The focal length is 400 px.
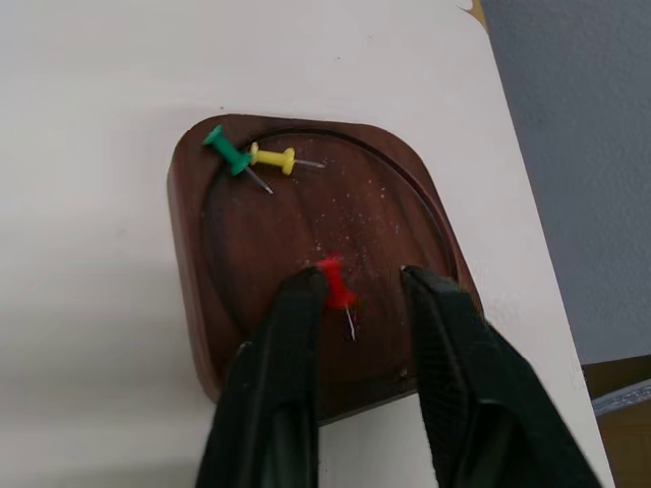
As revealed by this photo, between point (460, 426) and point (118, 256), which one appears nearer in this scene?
point (460, 426)

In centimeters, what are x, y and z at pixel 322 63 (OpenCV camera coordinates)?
(0.1, -8.3, 18.2)

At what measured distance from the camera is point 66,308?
0.096 m

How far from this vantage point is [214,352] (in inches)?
3.81

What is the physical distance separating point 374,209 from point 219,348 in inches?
2.95

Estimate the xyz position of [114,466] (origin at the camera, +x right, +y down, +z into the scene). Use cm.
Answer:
(-4.5, 4.9, 8.7)

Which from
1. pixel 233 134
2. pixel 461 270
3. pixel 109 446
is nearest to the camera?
pixel 109 446

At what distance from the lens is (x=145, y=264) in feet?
0.352

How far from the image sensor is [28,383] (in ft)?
0.291

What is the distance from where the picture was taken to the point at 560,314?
0.186m

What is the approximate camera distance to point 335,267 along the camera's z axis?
12.5 cm

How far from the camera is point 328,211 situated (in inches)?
5.26

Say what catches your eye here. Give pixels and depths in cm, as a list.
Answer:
- red pushpin (337, 285): 11.9 cm
- dark brown tray (305, 219): 12.8 cm
- green pushpin (229, 153): 11.9 cm

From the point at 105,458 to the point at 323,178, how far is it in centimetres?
10.0

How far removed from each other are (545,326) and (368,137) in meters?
0.115

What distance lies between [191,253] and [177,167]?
0.087ft

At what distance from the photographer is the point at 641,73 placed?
11.22 inches
